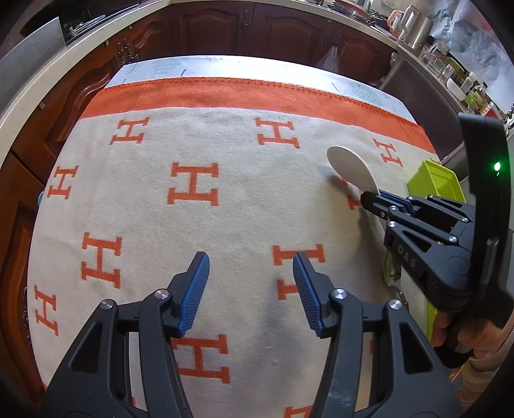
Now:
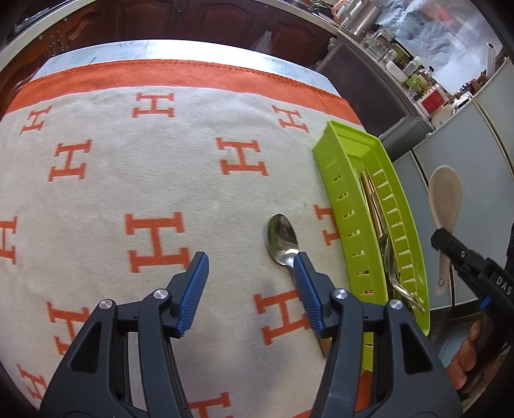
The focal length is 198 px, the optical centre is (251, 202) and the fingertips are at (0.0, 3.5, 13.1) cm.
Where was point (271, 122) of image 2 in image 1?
[376, 157]
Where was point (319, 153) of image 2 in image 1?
[413, 188]
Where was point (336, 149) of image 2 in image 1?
[430, 188]
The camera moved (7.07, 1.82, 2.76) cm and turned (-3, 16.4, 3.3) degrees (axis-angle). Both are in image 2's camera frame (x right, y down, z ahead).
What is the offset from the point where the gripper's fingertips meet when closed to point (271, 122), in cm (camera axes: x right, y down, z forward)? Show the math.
Same point in image 1: (376, 157)
Lens distortion: too large to triangulate
Estimated depth ≈ 23.1 cm
Right of the camera ≈ 2.5 cm
Down from the camera ≈ -9.9 cm
Offset = (right, down, depth) - fingertips = (2.5, -9.9, 23.1) - (0.0, 3.5, 13.1) = (2.5, -13.4, 10.0) cm
If I closed now, would that point be between the fingertips? no
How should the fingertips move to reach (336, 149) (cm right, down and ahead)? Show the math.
Same point in image 1: (430, 188)
Lens distortion: too large to triangulate
Estimated depth ≈ 19.5 cm
Right of the camera ≈ 9.2 cm
Down from the camera ≈ -5.7 cm
Offset = (right, down, depth) - fingertips = (9.2, -5.7, 19.5) - (0.0, 3.5, 13.1) = (9.2, -9.2, 6.4) cm
If I closed now, would that point be between the fingertips? no
